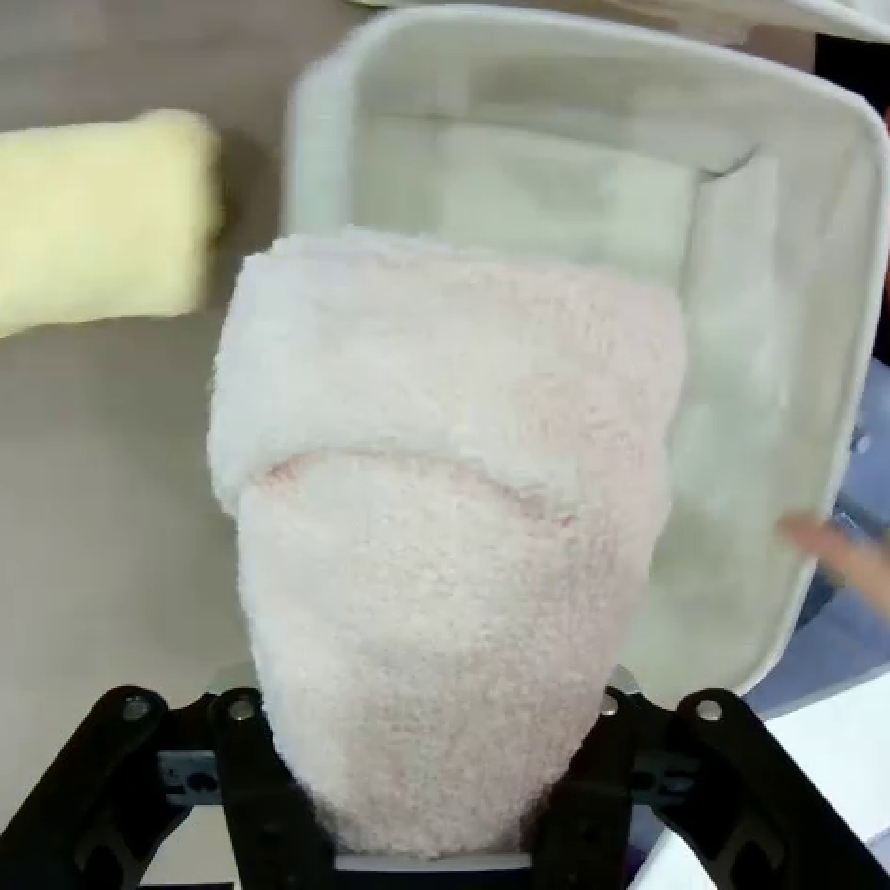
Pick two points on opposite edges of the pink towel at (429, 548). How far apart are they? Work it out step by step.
Physical span ≈ 5.7 cm
Edges: (235, 526), (647, 574)
Span in pixels = √((647 - 235)² + (574 - 526)²) = 415 px
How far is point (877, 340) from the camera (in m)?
0.492
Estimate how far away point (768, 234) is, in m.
0.288
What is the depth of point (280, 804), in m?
0.081
